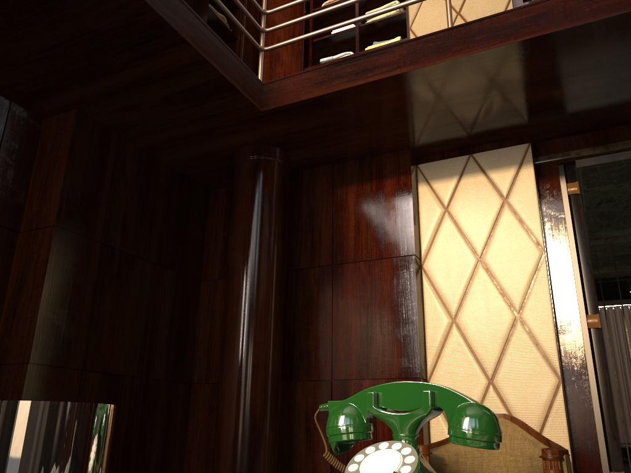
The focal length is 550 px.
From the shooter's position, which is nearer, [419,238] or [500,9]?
[419,238]

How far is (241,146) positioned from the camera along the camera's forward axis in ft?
9.81

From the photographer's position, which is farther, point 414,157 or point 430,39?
point 414,157

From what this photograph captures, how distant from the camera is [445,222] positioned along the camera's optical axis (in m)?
2.85

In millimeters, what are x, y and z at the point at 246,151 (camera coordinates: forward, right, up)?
(2974, -374, 461)

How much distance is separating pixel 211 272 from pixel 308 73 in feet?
4.49

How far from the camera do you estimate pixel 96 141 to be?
274cm

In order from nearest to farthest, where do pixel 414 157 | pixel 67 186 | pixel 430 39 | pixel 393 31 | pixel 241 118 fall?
pixel 430 39 < pixel 67 186 < pixel 241 118 < pixel 414 157 < pixel 393 31

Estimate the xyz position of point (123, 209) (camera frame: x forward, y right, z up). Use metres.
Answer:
(2.84, -1.00, 0.14)

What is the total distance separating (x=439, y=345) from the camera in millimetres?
2667

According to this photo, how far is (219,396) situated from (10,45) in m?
1.78

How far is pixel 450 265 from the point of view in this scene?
9.07ft

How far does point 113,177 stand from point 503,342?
209cm

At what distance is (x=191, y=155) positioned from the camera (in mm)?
3103

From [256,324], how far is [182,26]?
1.37 metres

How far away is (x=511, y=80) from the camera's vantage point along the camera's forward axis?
7.85 feet

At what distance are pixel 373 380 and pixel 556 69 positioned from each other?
1633 mm

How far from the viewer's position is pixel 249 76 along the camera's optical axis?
2606 mm

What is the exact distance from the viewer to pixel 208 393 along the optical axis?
307 cm

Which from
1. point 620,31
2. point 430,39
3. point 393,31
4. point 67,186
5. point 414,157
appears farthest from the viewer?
point 393,31

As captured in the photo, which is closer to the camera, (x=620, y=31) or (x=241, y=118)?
(x=620, y=31)

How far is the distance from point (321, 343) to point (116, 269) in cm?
111

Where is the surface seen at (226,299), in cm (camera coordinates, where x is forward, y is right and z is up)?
(277, -45, -32)
